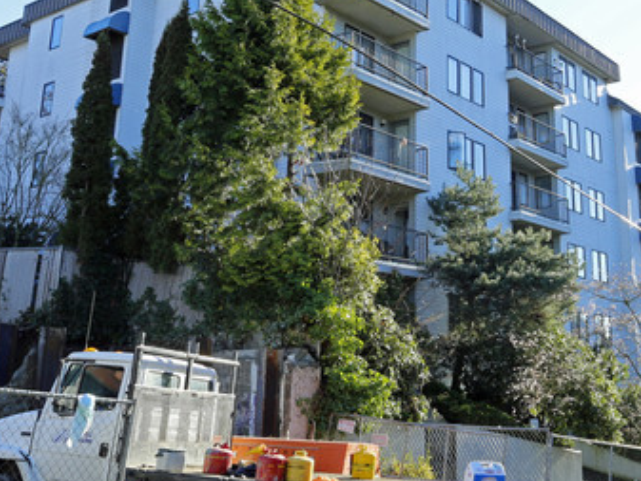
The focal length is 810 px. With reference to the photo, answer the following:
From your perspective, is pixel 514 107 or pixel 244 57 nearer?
pixel 244 57

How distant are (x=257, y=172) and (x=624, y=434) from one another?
15.6m

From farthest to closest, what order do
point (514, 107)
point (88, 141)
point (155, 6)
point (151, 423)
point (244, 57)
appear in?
point (514, 107) > point (155, 6) > point (88, 141) > point (244, 57) > point (151, 423)

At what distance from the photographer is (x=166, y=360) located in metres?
11.2

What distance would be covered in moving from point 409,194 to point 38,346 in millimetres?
14189

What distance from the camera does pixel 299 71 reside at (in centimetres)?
1902

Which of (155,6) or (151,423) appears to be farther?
(155,6)

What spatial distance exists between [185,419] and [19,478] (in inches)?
85.4

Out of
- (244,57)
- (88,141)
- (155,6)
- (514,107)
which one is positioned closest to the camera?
(244,57)

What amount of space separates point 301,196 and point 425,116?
454 inches

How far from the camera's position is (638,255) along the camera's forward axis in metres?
41.9

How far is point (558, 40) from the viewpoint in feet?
123

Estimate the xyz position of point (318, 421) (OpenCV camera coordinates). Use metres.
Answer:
(-0.02, 3.52, 16.21)

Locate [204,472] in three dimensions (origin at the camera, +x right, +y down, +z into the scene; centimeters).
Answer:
(-137, 274, 995)

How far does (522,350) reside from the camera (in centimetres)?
2439

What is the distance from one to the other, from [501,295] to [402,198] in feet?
17.4

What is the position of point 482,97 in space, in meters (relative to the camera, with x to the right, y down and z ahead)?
(6.52, -5.75, 32.18)

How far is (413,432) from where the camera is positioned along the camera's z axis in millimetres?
15770

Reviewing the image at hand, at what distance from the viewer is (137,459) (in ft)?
33.9

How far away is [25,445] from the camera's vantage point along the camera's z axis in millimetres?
11158

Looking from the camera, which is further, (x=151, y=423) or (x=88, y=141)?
(x=88, y=141)

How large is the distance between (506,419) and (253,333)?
8894mm

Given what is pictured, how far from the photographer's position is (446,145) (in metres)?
30.2
